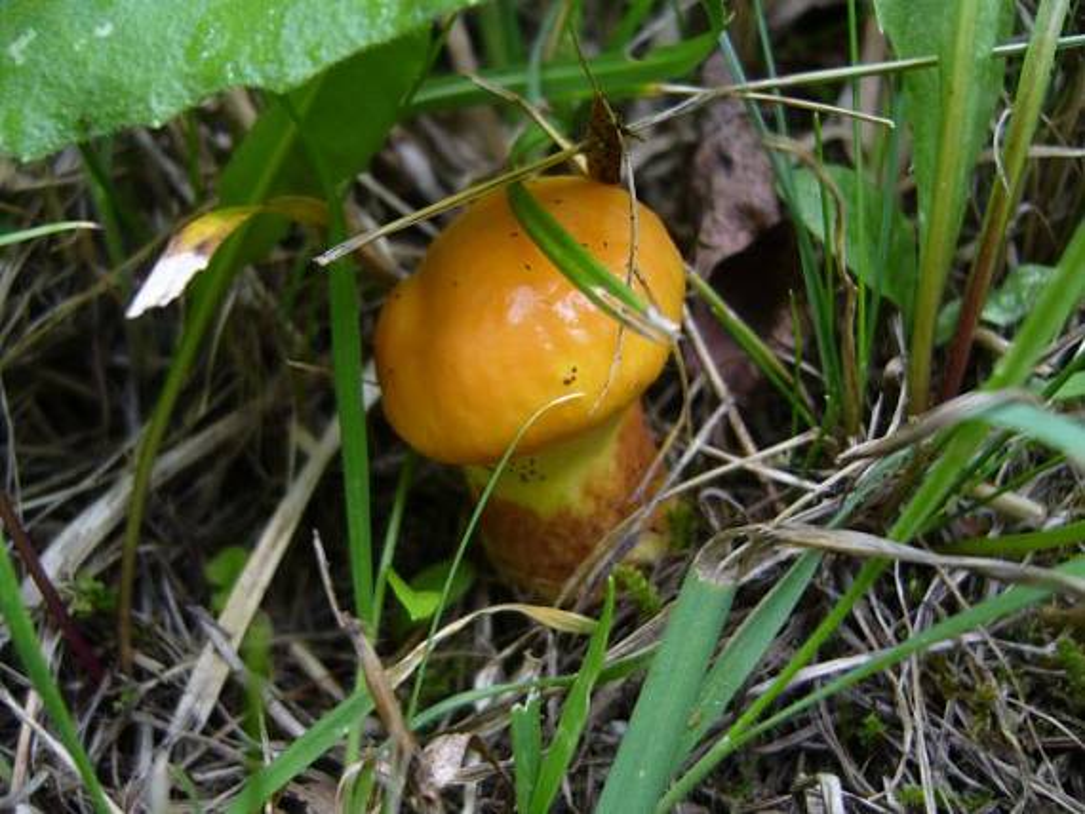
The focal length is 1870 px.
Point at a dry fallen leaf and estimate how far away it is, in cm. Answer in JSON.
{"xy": [739, 234], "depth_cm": 32.3}
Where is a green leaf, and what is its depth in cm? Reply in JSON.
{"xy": [257, 185], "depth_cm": 28.9}
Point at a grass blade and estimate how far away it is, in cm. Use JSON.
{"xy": [573, 78], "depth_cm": 30.8}
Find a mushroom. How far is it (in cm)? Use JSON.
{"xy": [524, 364], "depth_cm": 26.2}
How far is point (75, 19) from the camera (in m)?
0.257
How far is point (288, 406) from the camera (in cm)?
33.1
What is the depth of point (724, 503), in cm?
30.3
